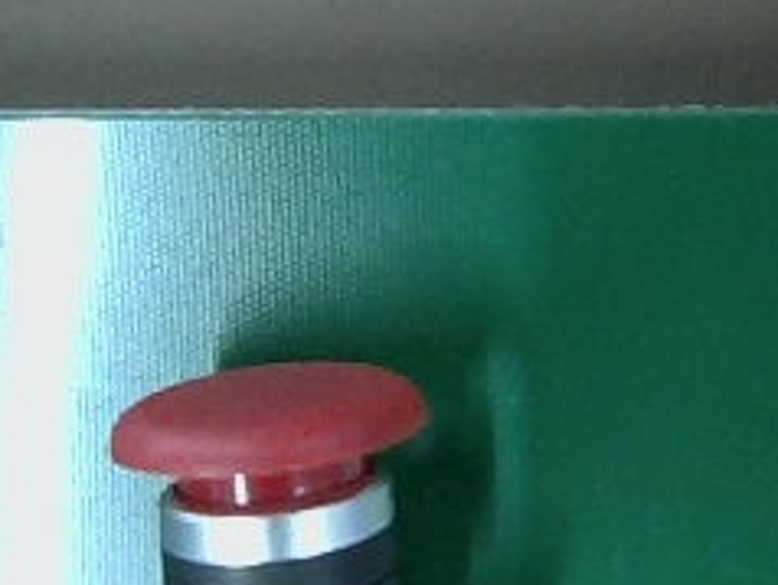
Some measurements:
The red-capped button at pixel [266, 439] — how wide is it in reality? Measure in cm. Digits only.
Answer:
1.9
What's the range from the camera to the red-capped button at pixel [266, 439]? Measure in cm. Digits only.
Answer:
18.4
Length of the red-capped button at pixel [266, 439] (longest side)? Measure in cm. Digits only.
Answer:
3.6
